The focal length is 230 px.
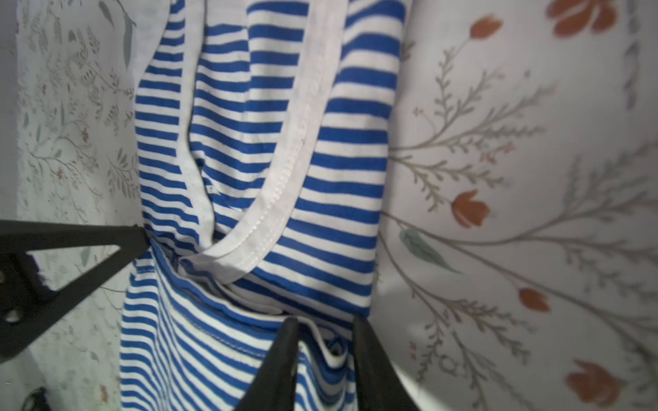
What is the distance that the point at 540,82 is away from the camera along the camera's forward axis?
6.9 cm

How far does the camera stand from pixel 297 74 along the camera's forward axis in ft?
0.319

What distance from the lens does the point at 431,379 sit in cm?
8.7

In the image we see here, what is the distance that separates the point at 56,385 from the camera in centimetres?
32.0

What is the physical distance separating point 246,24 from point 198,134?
60 mm

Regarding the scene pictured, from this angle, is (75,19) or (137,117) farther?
(75,19)

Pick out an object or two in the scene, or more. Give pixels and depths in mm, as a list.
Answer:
- striped cloth [338, 142]: 89 mm

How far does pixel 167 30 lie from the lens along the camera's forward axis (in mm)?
149

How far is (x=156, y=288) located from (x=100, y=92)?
179mm

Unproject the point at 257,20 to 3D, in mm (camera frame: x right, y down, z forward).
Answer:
(-30, -73, 99)

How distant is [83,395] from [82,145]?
27.2 centimetres

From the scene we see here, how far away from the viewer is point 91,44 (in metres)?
0.214

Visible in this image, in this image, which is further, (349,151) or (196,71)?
(196,71)

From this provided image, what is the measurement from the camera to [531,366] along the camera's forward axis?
2.86 inches

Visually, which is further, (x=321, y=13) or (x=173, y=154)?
(x=173, y=154)

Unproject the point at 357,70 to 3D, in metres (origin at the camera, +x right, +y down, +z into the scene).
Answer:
(0.011, -0.044, 0.084)

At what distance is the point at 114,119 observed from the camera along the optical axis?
199 millimetres

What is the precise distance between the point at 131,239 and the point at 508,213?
20.8cm
